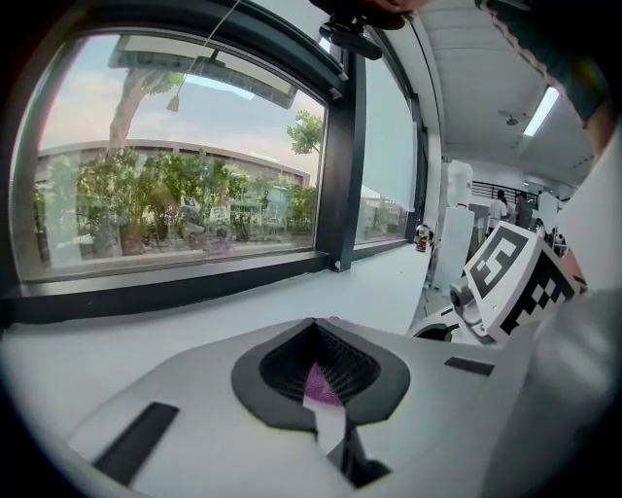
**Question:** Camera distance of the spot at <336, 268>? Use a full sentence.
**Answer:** The spot at <336, 268> is at a depth of 18.2 in.

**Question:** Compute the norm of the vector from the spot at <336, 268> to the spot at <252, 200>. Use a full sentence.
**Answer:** The vector from the spot at <336, 268> to the spot at <252, 200> has a length of 12.6 in.

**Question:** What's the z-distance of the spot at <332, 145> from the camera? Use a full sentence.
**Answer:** In camera coordinates, the spot at <332, 145> has a depth of 16.7 in.

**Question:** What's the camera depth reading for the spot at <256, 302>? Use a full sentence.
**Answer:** From the viewpoint of this photo, the spot at <256, 302> is 10.7 in away.

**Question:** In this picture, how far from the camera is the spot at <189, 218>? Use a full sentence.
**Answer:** From the lens, the spot at <189, 218> is about 10.5 in away.

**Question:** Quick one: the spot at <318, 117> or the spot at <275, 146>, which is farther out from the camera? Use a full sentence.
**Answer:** Ranking the spot at <275, 146> and the spot at <318, 117> by depth, the farther comes out as the spot at <318, 117>.

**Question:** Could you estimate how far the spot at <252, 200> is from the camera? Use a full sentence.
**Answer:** The distance from the camera to the spot at <252, 200> comes out to 14.3 in.

